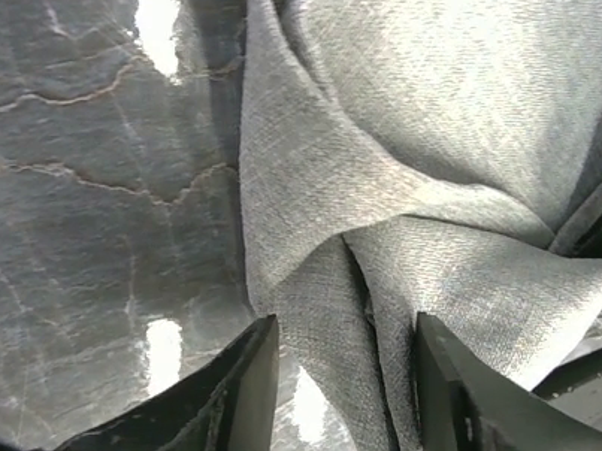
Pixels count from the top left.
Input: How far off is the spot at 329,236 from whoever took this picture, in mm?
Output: 137 mm.
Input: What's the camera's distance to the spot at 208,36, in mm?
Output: 117 mm.
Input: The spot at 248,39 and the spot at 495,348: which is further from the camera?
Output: The spot at 495,348.
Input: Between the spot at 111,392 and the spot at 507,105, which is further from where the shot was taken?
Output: The spot at 507,105.
